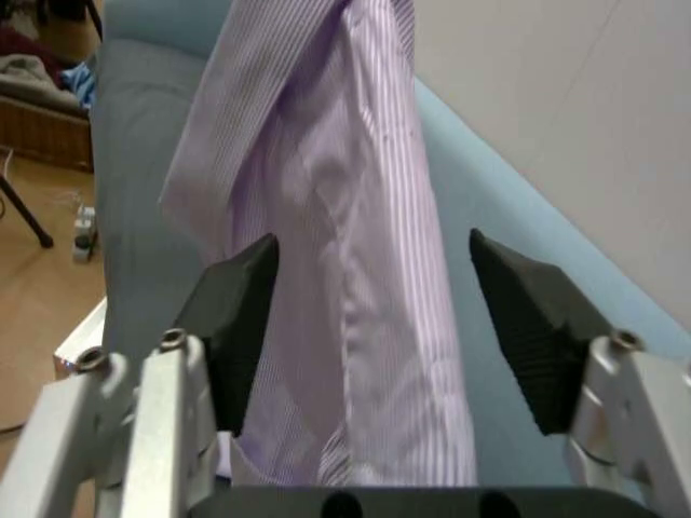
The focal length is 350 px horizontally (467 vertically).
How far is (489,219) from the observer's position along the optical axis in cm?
68.8

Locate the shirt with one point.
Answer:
(356, 215)
